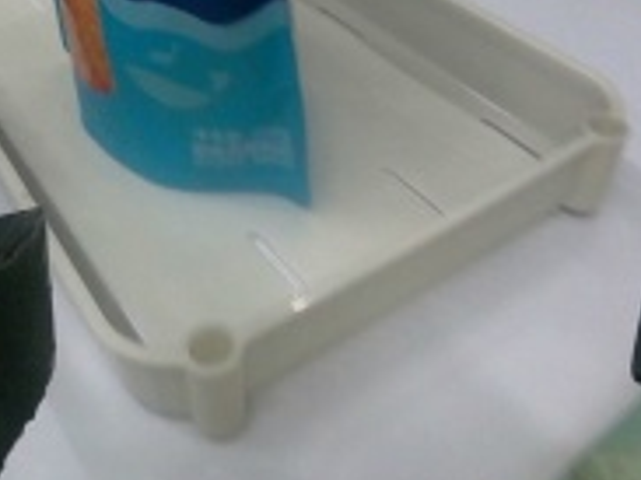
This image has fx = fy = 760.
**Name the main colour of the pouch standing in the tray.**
Blue

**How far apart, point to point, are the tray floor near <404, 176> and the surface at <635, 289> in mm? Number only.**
93

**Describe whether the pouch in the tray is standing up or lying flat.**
The pouch is standing upright.

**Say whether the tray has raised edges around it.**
Yes, it does.

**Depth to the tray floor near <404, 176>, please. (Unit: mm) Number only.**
307

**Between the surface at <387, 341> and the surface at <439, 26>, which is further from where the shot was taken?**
surface at <439, 26>

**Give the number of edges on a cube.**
12 edges

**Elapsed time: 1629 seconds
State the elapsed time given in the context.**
1629 seconds

